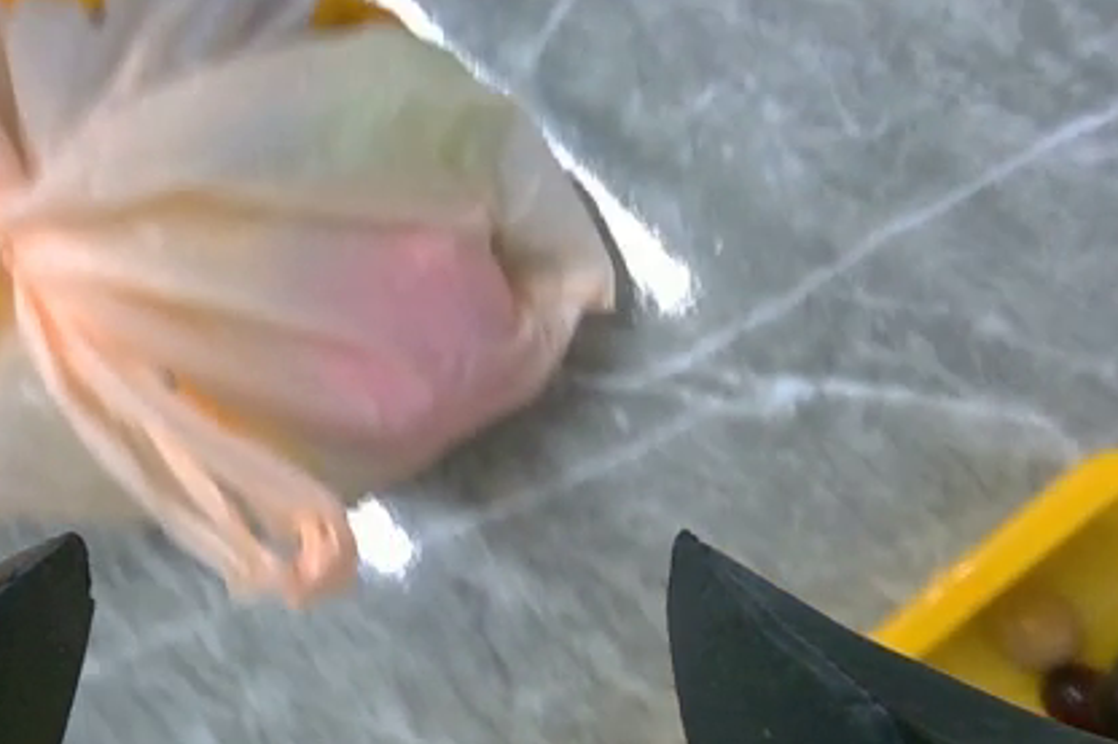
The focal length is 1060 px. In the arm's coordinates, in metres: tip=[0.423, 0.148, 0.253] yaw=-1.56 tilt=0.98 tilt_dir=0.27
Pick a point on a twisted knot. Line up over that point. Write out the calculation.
Twisted knot: pixel (17, 240)
Spot straight below the gripper: (637, 521)
Offset right in the picture ~ -0.165 m
Offset up in the picture ~ 0.085 m
Picture right, in the arm's axes = (cos(yaw), sin(yaw)) = (cos(-1.56), sin(-1.56)) = (0.011, -1.000)
Picture up, in the arm's axes = (-sin(yaw), cos(yaw)) = (1.000, 0.011)
Move = offset right * picture right + offset up * picture up = -0.165 * (0.011, -1.000) + 0.085 * (1.000, 0.011) = (0.083, 0.166) m
New position = tip + move = (0.423, 0.148) + (0.083, 0.166) = (0.506, 0.314) m
Distance to move = sqrt(0.083**2 + 0.166**2) = 0.186 m
Lined up already (within 0.02 m)? 0.186 >= 0.02, so no
